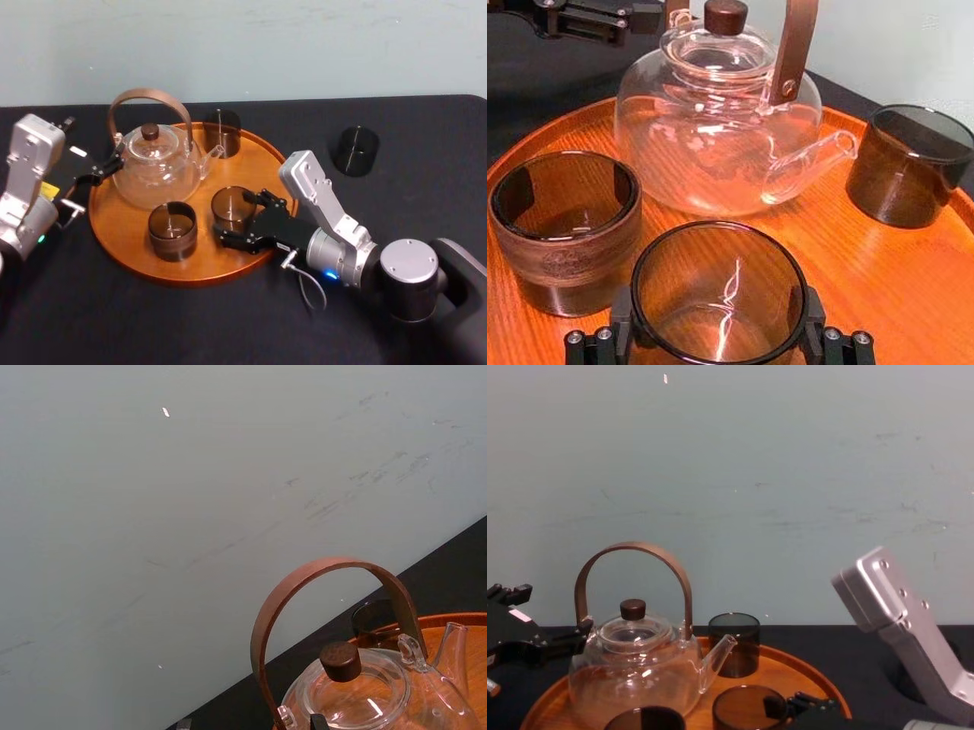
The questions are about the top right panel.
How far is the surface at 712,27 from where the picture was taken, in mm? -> 250 millimetres
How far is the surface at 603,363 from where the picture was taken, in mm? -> 144 millimetres
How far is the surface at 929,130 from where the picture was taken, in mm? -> 282 millimetres
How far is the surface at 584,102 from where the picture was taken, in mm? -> 385 millimetres
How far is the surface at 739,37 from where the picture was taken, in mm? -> 254 millimetres
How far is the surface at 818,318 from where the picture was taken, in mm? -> 166 millimetres
